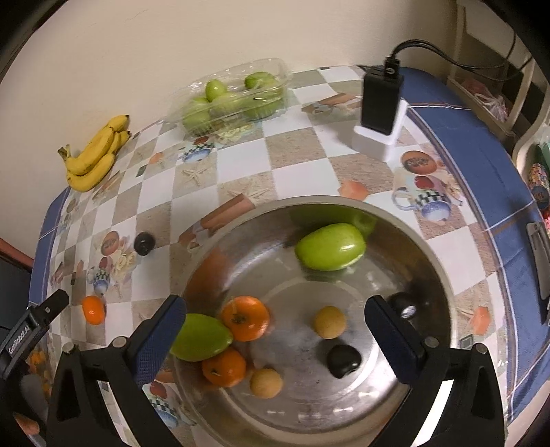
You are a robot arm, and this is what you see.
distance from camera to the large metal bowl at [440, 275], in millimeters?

approx. 123 millimeters

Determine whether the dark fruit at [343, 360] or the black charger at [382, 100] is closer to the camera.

the dark fruit

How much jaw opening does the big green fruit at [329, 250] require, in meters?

approx. 0.036 meters

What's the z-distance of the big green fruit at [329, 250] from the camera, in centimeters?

approx. 15.3 centimeters

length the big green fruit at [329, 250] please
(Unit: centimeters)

approx. 5.2 centimeters

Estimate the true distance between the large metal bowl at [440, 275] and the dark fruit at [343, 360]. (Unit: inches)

approx. 3.9 inches

